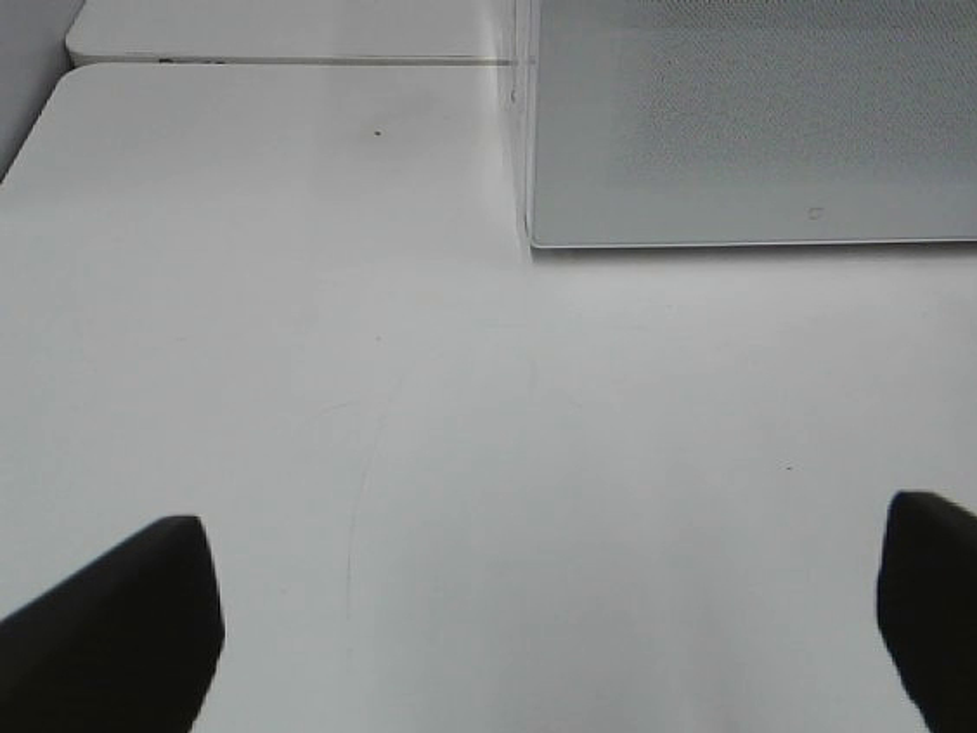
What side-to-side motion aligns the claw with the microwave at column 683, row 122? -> Approximately 3.1 in right.
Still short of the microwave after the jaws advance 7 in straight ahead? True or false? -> True.
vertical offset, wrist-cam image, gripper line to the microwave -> 1.4 in up in the tool frame.
